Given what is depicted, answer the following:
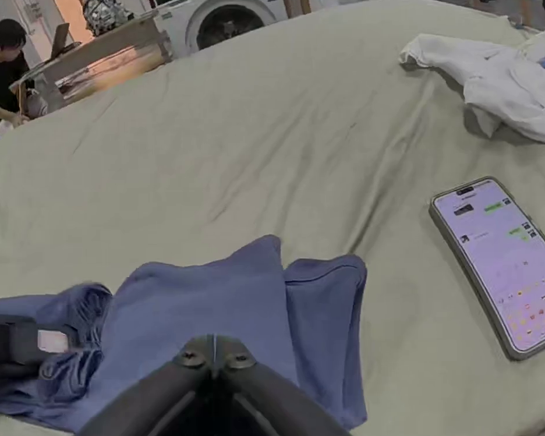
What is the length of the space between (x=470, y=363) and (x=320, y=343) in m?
0.10

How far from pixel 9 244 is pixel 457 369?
1.841 ft

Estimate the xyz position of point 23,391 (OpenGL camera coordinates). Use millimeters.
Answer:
(-201, -155, -201)

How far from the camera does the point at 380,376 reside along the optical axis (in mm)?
191

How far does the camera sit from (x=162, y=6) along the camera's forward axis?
1.28m

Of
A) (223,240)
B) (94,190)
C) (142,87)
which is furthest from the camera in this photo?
(142,87)

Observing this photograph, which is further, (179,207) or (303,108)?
(303,108)

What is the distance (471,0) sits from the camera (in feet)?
9.72

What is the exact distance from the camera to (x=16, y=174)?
1.965 ft

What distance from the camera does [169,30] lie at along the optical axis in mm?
1368

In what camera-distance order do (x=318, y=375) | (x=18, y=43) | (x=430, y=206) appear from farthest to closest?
(x=18, y=43), (x=430, y=206), (x=318, y=375)

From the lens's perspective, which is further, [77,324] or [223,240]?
[223,240]

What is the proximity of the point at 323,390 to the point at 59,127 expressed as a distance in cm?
95.6

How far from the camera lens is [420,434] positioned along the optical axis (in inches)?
6.19

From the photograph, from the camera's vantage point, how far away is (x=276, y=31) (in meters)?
0.88

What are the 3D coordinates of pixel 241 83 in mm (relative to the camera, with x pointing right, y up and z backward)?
(-54, 261, -607)

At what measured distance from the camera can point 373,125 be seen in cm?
38.3

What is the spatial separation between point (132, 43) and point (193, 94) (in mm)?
1220

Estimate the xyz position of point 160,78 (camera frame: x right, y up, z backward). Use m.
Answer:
(-0.305, 0.393, -0.833)

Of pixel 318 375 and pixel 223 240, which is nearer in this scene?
pixel 318 375

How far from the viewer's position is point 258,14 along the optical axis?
140.0 cm

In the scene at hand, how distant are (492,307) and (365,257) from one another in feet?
0.35

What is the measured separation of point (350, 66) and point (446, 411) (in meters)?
0.53
